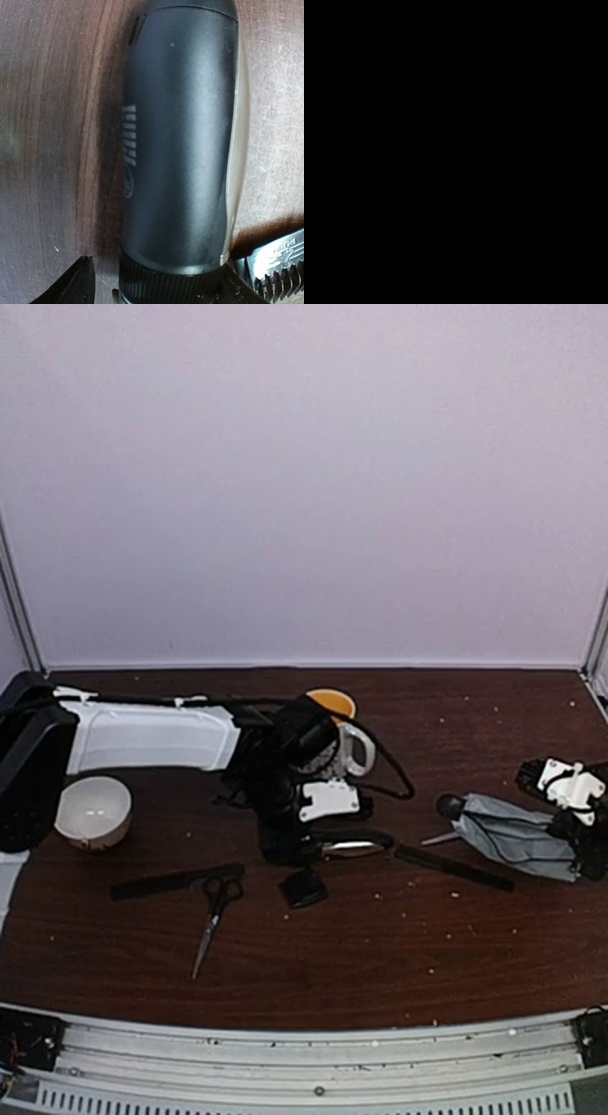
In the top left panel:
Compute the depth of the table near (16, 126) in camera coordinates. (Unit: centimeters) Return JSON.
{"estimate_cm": 9.3}
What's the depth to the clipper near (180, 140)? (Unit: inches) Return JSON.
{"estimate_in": 2.3}
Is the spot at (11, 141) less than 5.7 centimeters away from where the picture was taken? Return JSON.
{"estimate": false}
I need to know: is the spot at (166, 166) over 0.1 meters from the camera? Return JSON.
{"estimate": false}
